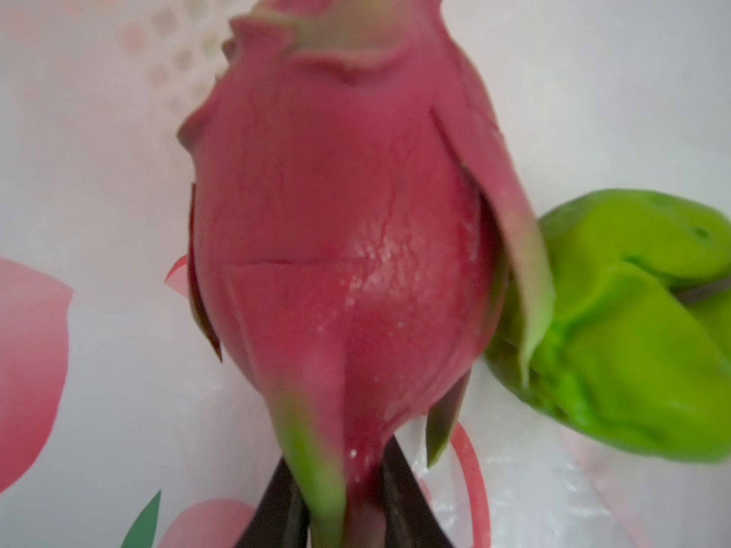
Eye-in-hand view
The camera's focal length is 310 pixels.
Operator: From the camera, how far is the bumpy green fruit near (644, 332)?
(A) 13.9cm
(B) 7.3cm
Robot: (B)
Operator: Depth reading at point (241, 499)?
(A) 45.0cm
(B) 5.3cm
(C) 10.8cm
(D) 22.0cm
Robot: (C)
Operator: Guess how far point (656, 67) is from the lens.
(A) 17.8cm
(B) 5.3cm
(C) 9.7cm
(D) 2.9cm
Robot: (A)
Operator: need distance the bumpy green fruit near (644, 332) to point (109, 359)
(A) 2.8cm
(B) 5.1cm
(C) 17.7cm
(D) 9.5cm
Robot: (C)
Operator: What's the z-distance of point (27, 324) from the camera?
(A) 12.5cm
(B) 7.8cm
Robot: (A)
